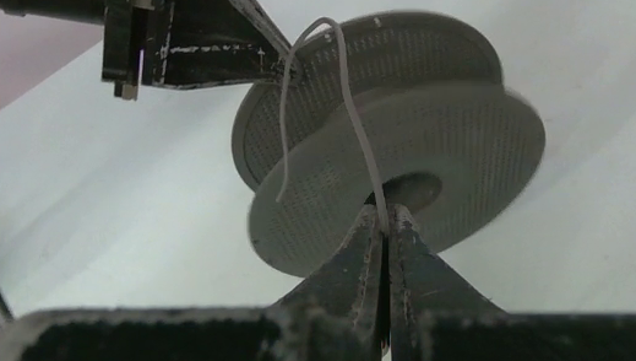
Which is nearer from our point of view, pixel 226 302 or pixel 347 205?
pixel 347 205

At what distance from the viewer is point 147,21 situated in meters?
0.246

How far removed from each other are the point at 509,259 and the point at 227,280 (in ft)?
0.777

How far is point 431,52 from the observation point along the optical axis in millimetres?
233

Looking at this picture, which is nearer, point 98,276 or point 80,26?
point 98,276

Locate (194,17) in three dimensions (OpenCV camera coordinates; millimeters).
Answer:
(-59, -79, 260)

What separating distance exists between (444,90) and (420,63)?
1.9 cm

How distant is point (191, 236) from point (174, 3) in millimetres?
291

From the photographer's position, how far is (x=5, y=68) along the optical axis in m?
0.731

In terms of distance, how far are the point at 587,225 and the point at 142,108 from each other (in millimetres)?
483

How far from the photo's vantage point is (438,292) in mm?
84

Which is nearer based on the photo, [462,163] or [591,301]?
[462,163]

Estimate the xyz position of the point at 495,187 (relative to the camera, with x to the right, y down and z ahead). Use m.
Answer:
(0.109, 0.004, 0.312)

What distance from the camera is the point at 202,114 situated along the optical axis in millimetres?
590

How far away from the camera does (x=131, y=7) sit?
228mm

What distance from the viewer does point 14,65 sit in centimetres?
73.4

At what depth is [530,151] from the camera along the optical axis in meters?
0.296
